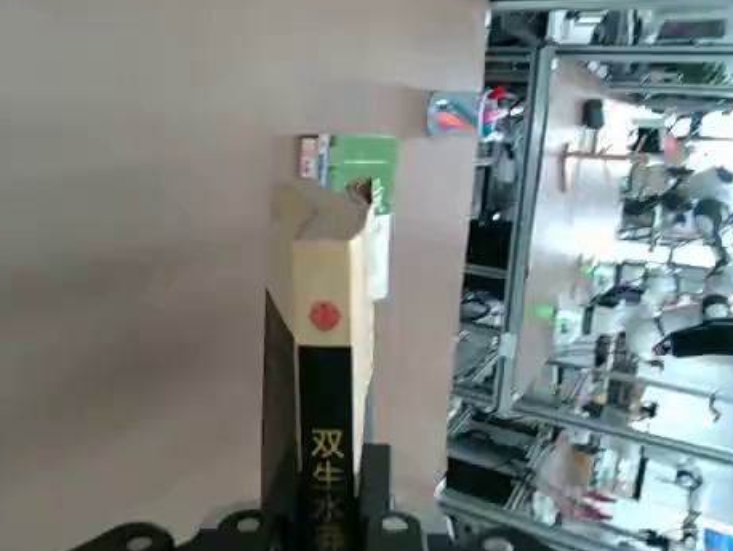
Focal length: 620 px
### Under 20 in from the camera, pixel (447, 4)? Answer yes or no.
No

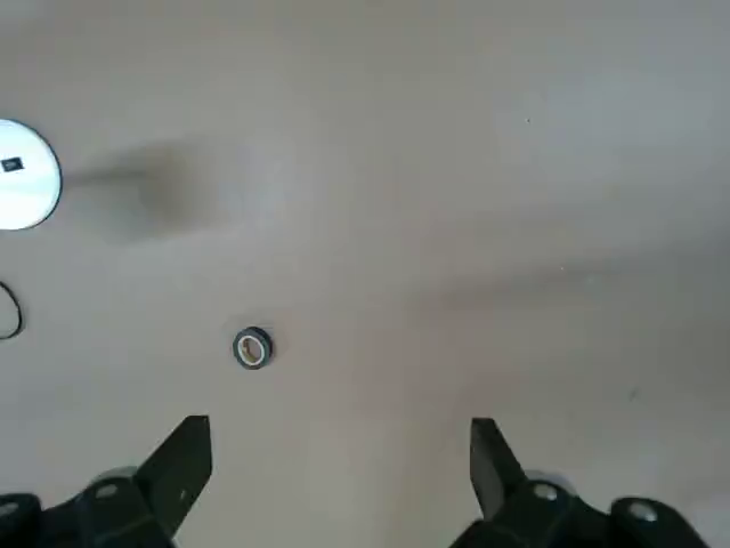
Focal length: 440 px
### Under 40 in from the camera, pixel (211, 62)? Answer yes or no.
Yes

